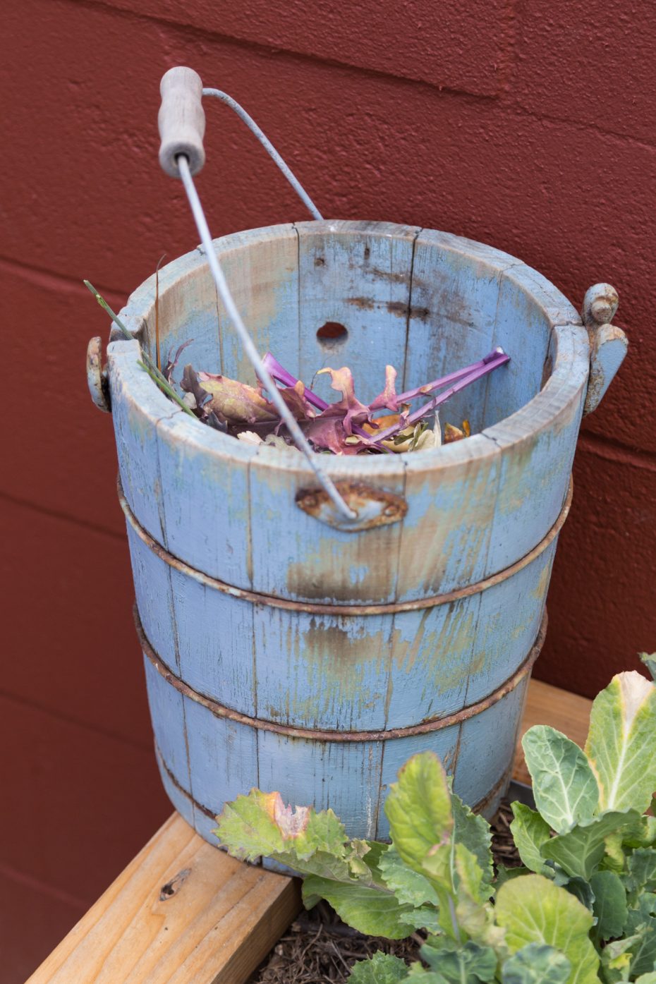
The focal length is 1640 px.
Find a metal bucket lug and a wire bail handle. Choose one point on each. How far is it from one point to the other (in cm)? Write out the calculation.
Metal bucket lug: at (602, 341), depth ~ 98.4 cm
Wire bail handle: at (189, 164), depth ~ 90.0 cm
Difference in the image plane ~ 25.6 cm
Depth difference = 98.4 - 90.0 = 8.4 cm
Distance = sqrt(difference in the image plane**2 + depth difference**2) = sqrt(25.6**2 + 8.4**2) = 26.9 cm
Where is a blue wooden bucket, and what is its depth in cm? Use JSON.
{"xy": [324, 595], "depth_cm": 92.7}
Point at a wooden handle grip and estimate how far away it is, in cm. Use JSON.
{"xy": [181, 120], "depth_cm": 90.2}
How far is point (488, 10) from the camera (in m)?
1.092
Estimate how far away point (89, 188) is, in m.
1.325
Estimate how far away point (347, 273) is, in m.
1.116
